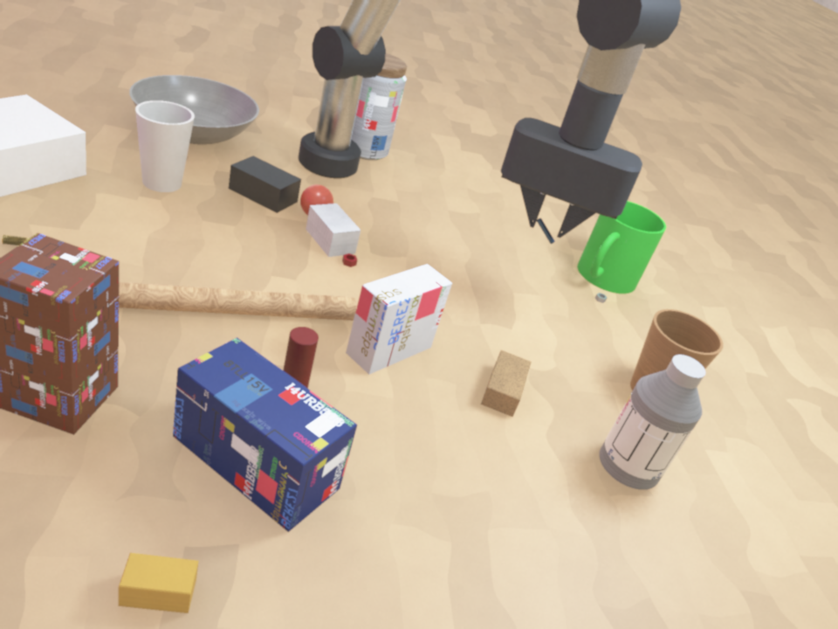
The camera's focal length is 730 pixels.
- straight-line distance the bottle at (654, 425) to the block at (264, 183) (metres): 0.55
- range delta the cup at (163, 143) minus the box at (262, 431) (metres): 0.33
- distance from camera to the bottle at (654, 425) (metres): 0.64
- farthest of the point at (518, 193) and the block at (264, 183): point at (518, 193)
- the point at (595, 101) vs the point at (251, 396) closest: point at (251, 396)
- distance from camera to the point at (654, 467) (metres): 0.67
- closer: the point at (830, 438) or the point at (329, 488): point at (329, 488)
